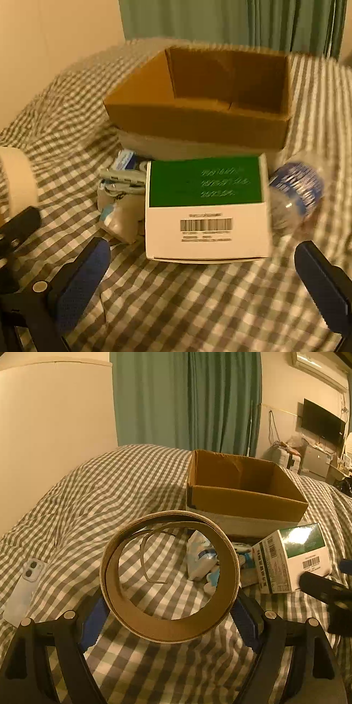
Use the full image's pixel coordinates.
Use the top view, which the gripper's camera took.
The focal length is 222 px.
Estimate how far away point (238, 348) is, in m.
0.14
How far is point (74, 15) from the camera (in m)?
0.47
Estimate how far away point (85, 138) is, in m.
0.35
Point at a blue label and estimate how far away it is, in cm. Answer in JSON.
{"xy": [296, 190], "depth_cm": 20.4}
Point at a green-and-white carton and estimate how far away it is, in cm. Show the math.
Position in the image: (207, 211)
Edges: (145, 214), (269, 206)
Span in the image = sqrt((269 - 145)^2 + (214 - 206)^2) = 124 px
Physical span ≈ 8.8 cm
Distance from the camera = focal length * physical span / span in the image = 222 * 8.8 / 124 = 15.8 cm
